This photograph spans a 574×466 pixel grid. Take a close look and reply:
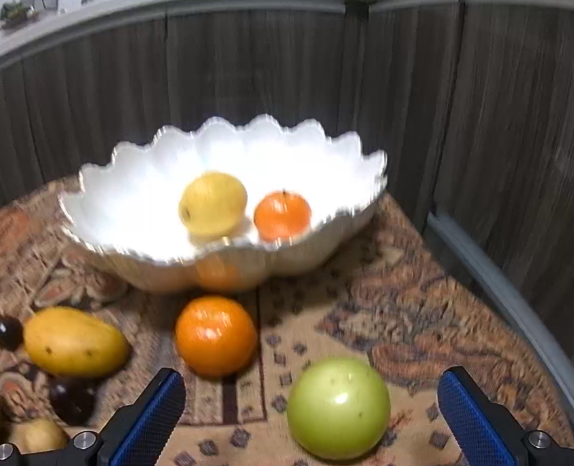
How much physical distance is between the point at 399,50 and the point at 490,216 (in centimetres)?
35.0

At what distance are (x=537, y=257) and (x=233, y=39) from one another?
69.3 cm

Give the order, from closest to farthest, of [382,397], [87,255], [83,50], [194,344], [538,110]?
[382,397], [194,344], [87,255], [538,110], [83,50]

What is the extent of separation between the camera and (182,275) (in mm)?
178

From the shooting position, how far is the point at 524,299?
0.28 m

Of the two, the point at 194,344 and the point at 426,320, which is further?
the point at 426,320

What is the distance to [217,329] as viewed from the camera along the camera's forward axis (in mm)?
162

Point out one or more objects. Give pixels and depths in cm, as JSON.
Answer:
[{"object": "yellow fruit", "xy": [213, 203], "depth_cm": 25.0}, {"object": "green apple", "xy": [337, 408], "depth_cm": 11.7}, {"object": "white scalloped bowl", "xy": [128, 256], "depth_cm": 16.1}, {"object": "mango", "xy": [75, 343], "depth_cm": 15.3}, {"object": "small orange", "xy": [282, 215], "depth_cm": 25.8}]

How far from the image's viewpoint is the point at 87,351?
0.15 meters

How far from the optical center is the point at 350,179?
0.30 metres

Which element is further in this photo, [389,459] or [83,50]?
[83,50]

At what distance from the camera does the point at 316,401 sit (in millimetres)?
121

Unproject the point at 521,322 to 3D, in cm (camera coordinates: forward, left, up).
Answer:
(27.8, -24.9, -8.9)

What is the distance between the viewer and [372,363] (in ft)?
0.58

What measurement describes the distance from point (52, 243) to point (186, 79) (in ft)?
1.71

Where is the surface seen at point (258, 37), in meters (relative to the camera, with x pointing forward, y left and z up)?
(0.644, 0.071, 0.437)

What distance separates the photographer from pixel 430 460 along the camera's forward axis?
0.12 m

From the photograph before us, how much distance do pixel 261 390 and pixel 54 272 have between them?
0.744ft
